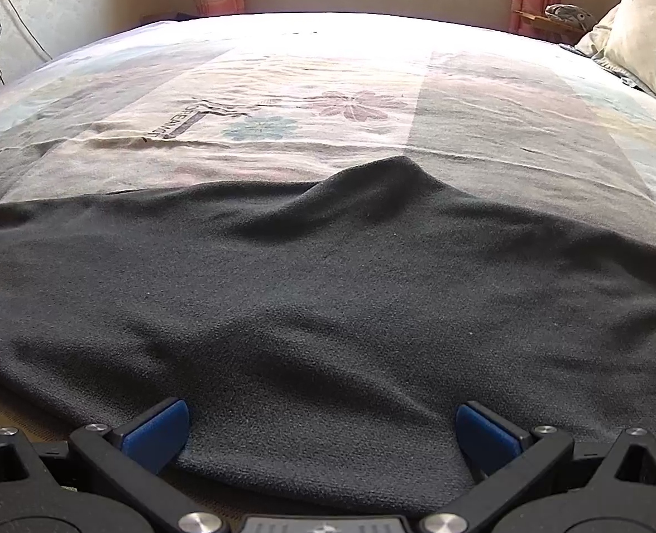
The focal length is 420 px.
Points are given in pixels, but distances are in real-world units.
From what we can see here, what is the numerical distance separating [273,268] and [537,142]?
304 mm

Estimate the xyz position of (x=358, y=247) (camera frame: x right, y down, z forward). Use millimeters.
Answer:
(15, -10, 215)

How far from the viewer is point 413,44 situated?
712 millimetres

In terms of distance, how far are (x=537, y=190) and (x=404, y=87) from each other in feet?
0.840

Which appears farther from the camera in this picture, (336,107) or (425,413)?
(336,107)

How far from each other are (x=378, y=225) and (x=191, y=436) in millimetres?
147

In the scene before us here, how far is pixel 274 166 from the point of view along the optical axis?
1.007 ft

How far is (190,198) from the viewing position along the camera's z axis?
0.245 meters

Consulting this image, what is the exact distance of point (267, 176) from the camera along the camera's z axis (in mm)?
294

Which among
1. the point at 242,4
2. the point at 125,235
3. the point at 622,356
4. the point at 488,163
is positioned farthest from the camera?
the point at 242,4

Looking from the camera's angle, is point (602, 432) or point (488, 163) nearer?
point (602, 432)

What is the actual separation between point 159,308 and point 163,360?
1.15 inches

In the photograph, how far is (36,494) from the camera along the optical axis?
0.163 feet

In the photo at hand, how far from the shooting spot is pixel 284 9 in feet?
7.380

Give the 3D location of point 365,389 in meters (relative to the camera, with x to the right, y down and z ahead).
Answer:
(0.014, 0.046, 0.150)

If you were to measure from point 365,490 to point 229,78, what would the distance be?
1.737ft

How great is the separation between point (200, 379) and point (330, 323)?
0.059 m

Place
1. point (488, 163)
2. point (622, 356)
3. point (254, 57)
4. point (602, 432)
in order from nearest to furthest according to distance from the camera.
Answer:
point (602, 432) → point (622, 356) → point (488, 163) → point (254, 57)

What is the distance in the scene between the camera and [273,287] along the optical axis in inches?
7.46

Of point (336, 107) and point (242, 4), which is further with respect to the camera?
point (242, 4)

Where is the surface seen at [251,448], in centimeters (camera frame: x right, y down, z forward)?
(-2.6, 6.2, 13.0)

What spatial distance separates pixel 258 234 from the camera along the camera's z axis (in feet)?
0.732

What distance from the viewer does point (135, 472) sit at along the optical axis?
0.065m
